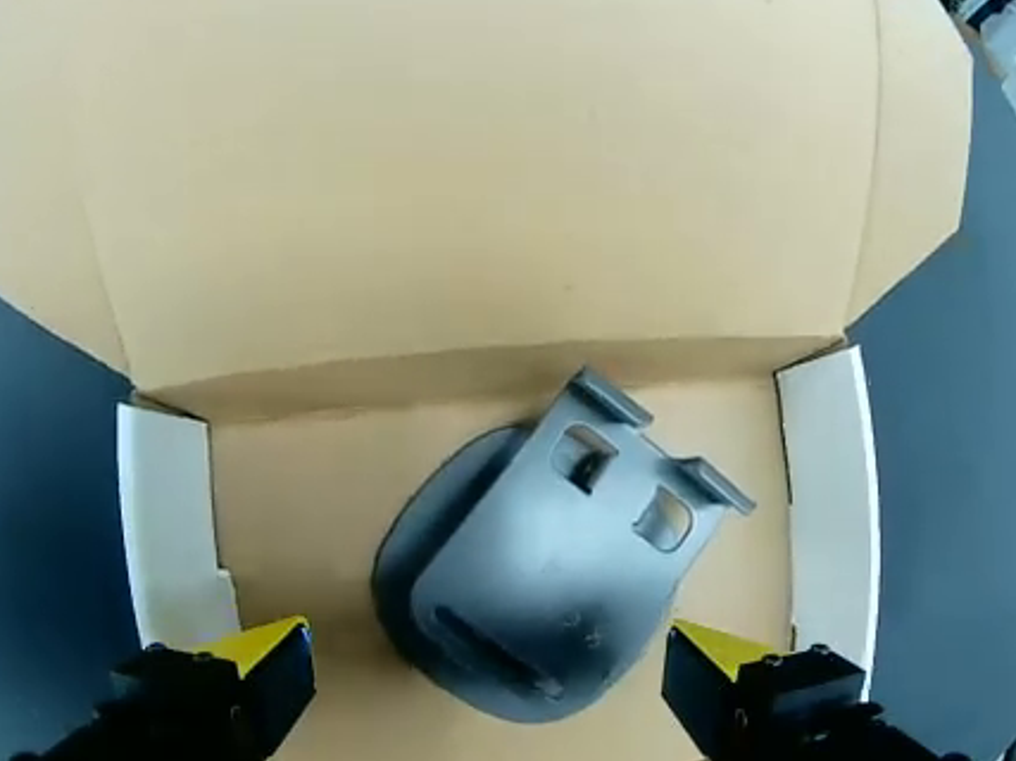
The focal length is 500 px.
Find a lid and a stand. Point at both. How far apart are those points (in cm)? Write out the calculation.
Lid: pixel (443, 203), depth ≈ 8.2 cm
Stand: pixel (536, 569), depth ≈ 12.2 cm
Offset in the image plane ≈ 7.7 cm
Depth offset = 12.2 - 8.2 = 4.0 cm
Total distance = sqrt(offset in the image plane^2 + depth offset^2) = sqrt(7.7^2 + 4.0^2) = 8.7 cm
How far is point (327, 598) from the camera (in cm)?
13.4
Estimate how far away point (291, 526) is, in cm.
13.5
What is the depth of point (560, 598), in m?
0.122
